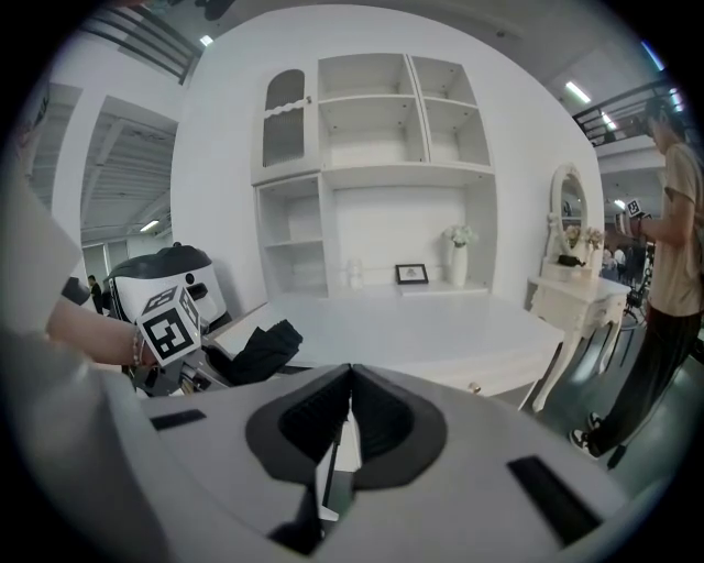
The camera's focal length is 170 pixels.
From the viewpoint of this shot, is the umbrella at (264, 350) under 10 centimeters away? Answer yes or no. No
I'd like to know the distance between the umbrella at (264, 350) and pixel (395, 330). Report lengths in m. 0.308 meters
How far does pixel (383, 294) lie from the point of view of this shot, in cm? 69.1 centimeters
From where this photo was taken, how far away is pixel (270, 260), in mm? 671 millimeters
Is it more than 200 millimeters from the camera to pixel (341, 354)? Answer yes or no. Yes
